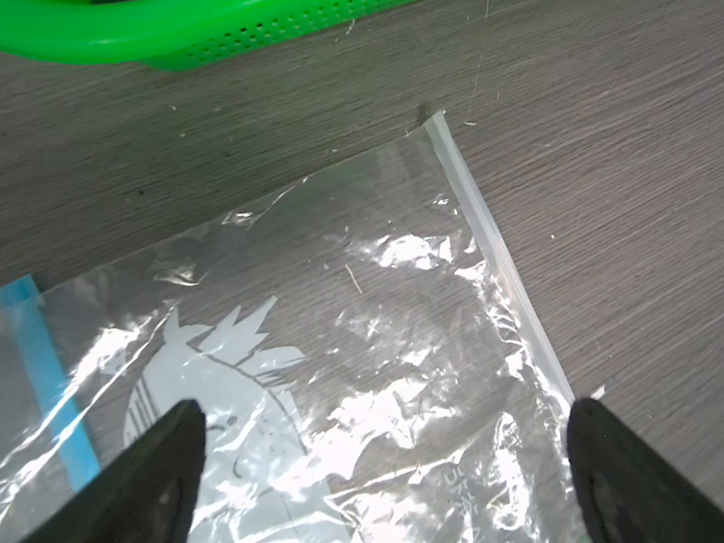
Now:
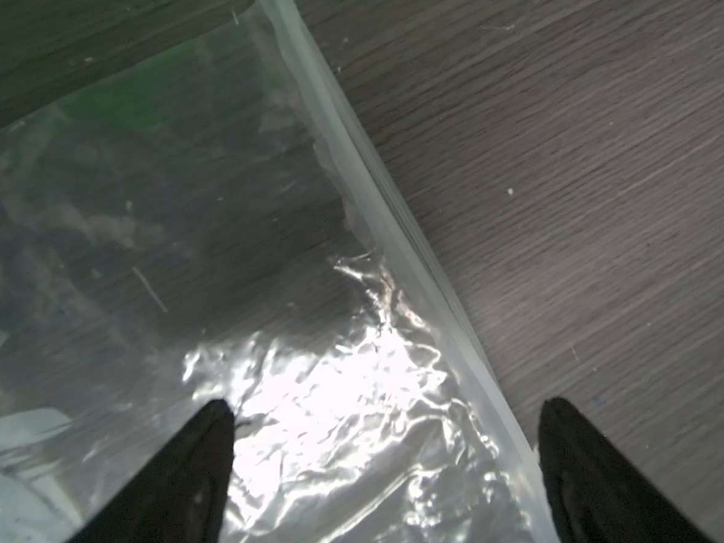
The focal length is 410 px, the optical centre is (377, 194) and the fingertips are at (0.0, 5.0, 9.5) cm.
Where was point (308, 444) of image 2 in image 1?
[438, 386]
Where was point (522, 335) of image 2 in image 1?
[564, 328]
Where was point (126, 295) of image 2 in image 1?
[340, 281]
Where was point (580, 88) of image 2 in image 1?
[588, 180]
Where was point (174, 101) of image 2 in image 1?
[377, 173]
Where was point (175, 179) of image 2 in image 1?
[373, 215]
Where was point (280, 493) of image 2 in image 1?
[421, 421]
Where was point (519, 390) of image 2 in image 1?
[566, 365]
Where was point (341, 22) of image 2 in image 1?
[460, 138]
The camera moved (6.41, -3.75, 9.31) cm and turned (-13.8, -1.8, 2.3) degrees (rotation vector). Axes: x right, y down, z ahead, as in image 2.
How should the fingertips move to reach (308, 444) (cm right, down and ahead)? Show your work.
Match in image 1: (438, 386)
Lens distortion: small
Without the rotation = (438, 386) rotated by (13.8, 1.8, -2.3) degrees = (451, 274)
Parallax in y = 274 - 444 = -170 px
Pixels from centre = 274 - 194 = 80 px
Depth = (focal length · move down - pixels from centre · move ahead) / parallax = (410 · (-3.75) - 80 · 9.31) / (-170) = (-1537.5 - 744.8) / (-170) = -2282.3 / (-170) = 13.4 cm
Right of the camera ≈ -2.3 cm
Down from the camera ≈ 7.7 cm
From the fingertips = (right, down, depth) - fingertips = (-2.3, 7.7, 13.4) - (0.0, 5.0, 9.5) = (-2.3, 2.7, 3.9) cm
Between the fingers? no
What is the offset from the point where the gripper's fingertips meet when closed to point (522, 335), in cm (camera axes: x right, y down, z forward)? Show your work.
Match in image 1: (564, 328)
Lens distortion: small
Without the rotation = (564, 328) rotated by (13.8, 1.8, -2.3) degrees = (574, 219)
Parallax in y = 219 - 335 = -116 px
Pixels from centre = 219 - 194 = 25 px
Depth = (focal length · move down - pixels from centre · move ahead) / parallax = (410 · (-3.75) - 25 · 9.31) / (-116) = (-1537.5 - 232.75) / (-116) = -1770.25 / (-116) = 15.3 cm
Right of the camera ≈ 5.4 cm
Down from the camera ≈ 5.0 cm
From the fingertips = (right, down, depth) - fingertips = (5.4, 5.0, 15.3) - (0.0, 5.0, 9.5) = (5.4, 0.0, 5.8) cm
Between the fingers? no
